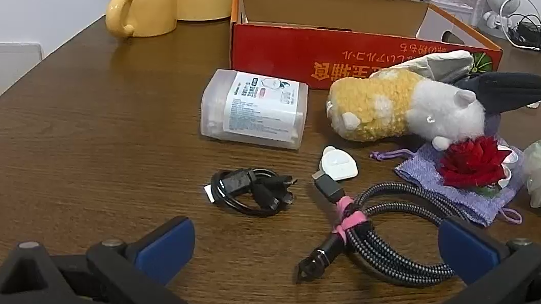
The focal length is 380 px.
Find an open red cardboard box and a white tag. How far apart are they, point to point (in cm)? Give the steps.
Open red cardboard box: at (361, 49), depth ≈ 39.9 cm
White tag: at (337, 164), depth ≈ 28.7 cm
Gap in the image plane ≈ 11.4 cm
Depth gap = 39.9 - 28.7 = 11.2 cm
Total distance = sqrt(gap in the image plane^2 + depth gap^2) = sqrt(11.4^2 + 11.2^2) = 16.0 cm
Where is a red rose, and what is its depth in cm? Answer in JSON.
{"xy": [471, 162], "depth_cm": 27.6}
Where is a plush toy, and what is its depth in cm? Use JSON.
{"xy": [402, 102], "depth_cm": 31.6}
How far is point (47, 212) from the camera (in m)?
0.212
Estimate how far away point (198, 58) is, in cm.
45.8
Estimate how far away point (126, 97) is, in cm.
35.5
